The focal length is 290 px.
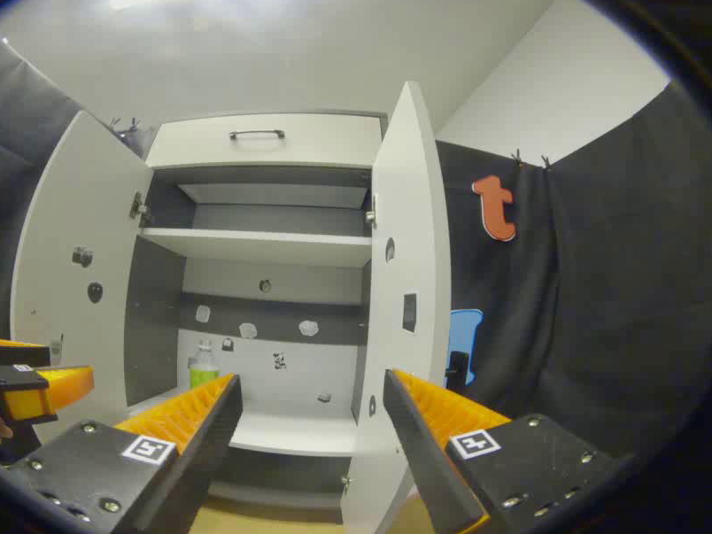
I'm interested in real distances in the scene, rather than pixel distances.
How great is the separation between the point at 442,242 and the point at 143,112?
2616 mm

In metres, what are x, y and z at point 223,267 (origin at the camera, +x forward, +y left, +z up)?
(0.726, 0.366, -0.005)

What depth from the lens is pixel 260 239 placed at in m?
0.496

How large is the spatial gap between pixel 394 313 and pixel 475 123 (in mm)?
1985

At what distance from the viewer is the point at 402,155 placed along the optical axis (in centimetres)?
32.9

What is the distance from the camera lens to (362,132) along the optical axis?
54.7 centimetres

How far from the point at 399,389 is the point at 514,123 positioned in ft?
5.780

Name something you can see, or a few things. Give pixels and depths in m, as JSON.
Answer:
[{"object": "bottle", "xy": [201, 365], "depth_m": 0.483}]

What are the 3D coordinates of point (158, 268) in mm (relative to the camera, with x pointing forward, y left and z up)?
(562, 468, -9)

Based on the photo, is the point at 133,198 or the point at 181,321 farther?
the point at 181,321

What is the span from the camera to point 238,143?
1.642 ft

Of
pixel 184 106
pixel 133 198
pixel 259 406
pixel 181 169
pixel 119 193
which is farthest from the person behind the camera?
pixel 184 106

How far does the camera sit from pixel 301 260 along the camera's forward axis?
688mm

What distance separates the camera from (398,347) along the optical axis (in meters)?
0.312

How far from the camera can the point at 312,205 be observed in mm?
773

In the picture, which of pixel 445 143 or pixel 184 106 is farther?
pixel 184 106

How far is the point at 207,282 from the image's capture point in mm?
714

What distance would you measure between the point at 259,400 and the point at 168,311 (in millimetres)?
383
